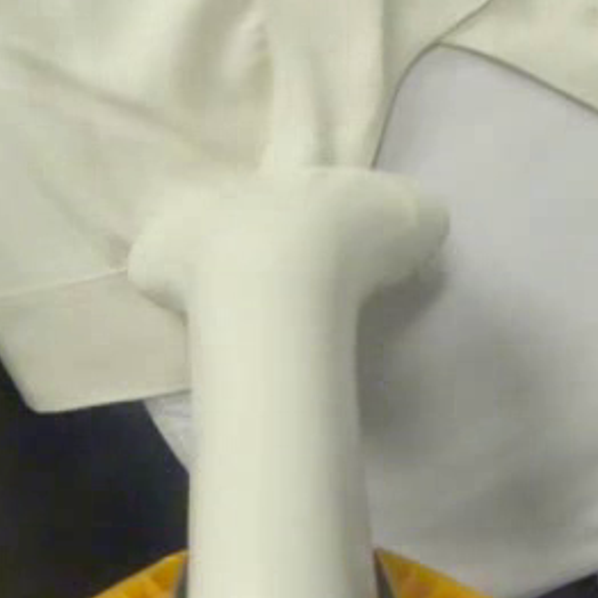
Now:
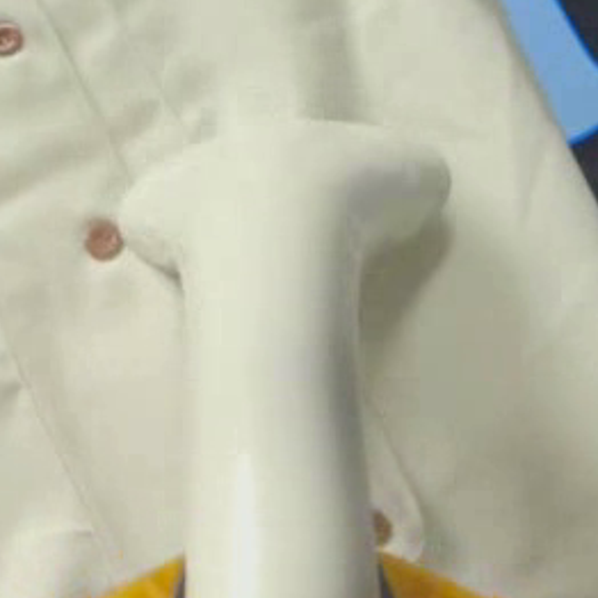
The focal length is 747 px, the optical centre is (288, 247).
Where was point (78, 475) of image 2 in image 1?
out of view
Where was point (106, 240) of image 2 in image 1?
out of view
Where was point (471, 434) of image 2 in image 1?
out of view
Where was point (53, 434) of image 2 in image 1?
out of view
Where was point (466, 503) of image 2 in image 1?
out of view
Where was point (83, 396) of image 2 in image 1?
out of view
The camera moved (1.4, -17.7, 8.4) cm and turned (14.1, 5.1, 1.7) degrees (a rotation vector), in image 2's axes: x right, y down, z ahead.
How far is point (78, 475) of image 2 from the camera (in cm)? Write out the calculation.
In image 1: out of view, so can't triangulate
Estimated depth ≈ 24.5 cm
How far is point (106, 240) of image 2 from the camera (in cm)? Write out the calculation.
In image 1: out of view, so can't triangulate
Estimated depth ≈ 26.0 cm
